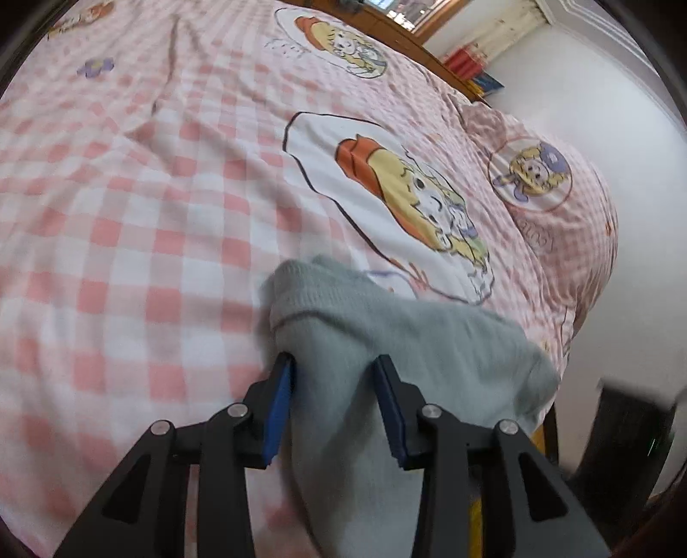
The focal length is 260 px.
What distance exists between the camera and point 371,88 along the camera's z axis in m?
0.480

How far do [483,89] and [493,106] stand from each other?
0.868 ft

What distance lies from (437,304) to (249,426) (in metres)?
0.140

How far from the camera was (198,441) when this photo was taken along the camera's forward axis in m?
0.066

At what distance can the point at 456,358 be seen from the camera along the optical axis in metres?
0.160

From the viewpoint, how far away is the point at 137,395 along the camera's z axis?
0.082 metres

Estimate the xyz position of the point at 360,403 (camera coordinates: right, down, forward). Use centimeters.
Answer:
(1.2, 5.0, 11.1)

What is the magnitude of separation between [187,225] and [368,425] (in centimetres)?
13.8

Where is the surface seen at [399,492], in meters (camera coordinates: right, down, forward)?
(0.034, 0.102, 0.103)

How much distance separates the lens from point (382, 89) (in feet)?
1.692

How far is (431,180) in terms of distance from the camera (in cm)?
36.9

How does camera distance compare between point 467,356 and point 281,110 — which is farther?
point 281,110

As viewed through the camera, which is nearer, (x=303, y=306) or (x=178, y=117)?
(x=303, y=306)

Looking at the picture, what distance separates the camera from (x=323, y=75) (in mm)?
366

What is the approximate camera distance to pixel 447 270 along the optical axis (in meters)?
0.258

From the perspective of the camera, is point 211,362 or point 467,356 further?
point 467,356

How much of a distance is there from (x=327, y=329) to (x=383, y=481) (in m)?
0.081
